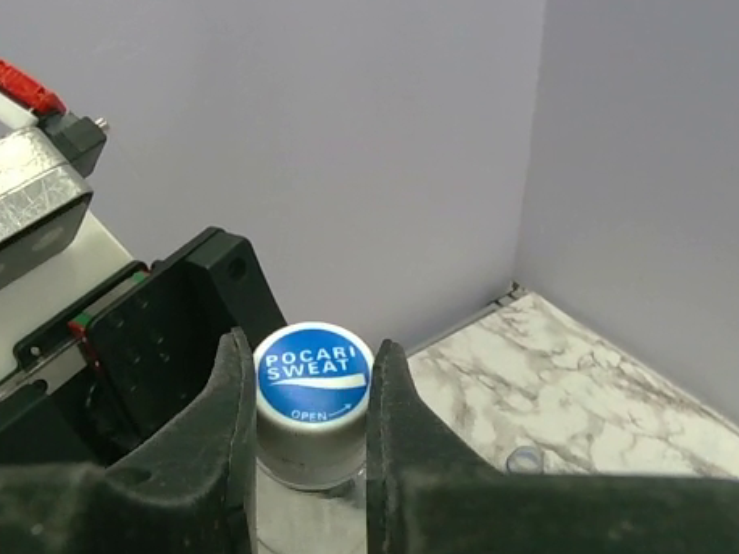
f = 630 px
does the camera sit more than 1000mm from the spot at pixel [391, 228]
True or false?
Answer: False.
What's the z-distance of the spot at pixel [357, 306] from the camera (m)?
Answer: Approximately 0.875m.
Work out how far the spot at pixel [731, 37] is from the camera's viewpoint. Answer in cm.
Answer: About 65.1cm.
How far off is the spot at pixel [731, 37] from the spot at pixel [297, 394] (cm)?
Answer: Estimated: 71.0cm.
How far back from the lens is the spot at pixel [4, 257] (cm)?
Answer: 15.7cm from the camera.
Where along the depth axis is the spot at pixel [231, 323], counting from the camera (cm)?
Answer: About 21.3cm.
